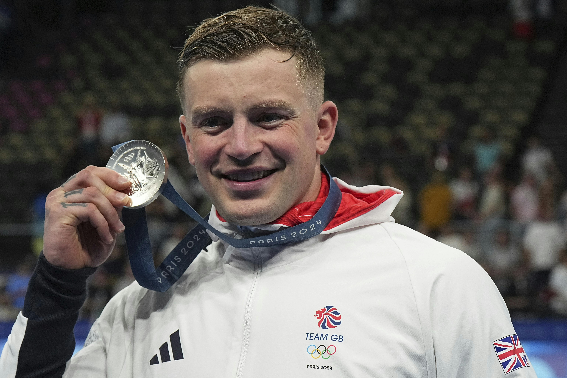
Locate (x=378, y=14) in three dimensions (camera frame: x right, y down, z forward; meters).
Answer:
(2.21, -4.05, 27.94)

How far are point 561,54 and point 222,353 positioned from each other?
73.8 feet

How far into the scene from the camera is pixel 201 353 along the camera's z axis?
10.7ft

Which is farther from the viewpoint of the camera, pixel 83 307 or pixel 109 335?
pixel 83 307

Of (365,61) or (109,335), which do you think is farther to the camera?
(365,61)

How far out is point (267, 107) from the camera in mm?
3193

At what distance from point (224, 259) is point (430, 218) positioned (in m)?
12.1

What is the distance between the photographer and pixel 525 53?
24719 millimetres

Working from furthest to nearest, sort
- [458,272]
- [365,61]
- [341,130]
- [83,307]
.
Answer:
[365,61] > [341,130] > [83,307] > [458,272]

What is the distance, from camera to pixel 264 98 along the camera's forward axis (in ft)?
10.4

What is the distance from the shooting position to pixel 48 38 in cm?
2911

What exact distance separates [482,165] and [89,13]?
14.9m

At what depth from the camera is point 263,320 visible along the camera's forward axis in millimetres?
3201

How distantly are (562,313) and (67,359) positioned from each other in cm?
883

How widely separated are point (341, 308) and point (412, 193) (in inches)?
608

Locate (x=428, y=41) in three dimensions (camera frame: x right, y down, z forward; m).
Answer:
(3.16, -3.20, 26.20)

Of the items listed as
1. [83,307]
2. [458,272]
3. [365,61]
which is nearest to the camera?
[458,272]

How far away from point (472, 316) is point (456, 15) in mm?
25332

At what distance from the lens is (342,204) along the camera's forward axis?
12.0 ft

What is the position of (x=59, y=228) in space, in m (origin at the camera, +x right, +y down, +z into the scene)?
(-0.59, 0.10, 3.17)

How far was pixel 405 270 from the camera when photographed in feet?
10.4

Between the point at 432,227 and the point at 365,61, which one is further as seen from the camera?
the point at 365,61

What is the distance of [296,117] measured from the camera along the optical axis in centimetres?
331
